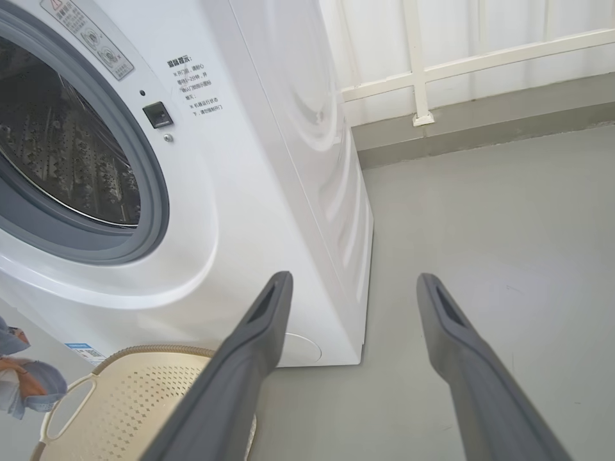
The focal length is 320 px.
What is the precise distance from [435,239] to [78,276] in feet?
2.199

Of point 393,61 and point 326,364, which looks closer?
point 326,364

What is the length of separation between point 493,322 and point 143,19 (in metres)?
0.587

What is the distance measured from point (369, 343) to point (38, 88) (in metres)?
0.725

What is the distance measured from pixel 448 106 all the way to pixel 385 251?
705 mm

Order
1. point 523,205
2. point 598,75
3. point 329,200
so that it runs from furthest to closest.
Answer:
point 598,75, point 523,205, point 329,200

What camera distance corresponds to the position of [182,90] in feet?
0.906

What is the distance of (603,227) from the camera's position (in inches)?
21.28

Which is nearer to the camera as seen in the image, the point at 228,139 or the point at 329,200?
the point at 228,139

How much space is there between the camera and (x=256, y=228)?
13.98 inches

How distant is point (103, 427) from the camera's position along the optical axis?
0.545 m

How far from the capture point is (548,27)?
838 millimetres

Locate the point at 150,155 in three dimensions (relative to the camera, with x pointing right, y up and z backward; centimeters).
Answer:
(-16.4, 8.0, -35.0)

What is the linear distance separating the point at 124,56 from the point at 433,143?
0.891 meters

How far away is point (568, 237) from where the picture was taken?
1.829 ft

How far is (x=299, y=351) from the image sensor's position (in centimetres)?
50.3

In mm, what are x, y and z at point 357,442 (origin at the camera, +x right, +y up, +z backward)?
(69, -297, -430)

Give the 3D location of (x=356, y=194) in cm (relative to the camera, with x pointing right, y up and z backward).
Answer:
(10.4, 7.6, -64.9)

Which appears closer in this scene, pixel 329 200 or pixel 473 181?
pixel 329 200

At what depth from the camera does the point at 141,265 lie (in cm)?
47.0

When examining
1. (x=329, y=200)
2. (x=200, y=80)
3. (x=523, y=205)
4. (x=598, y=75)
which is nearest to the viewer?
(x=200, y=80)

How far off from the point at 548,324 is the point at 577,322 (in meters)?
0.042

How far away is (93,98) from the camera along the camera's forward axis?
31.6 centimetres
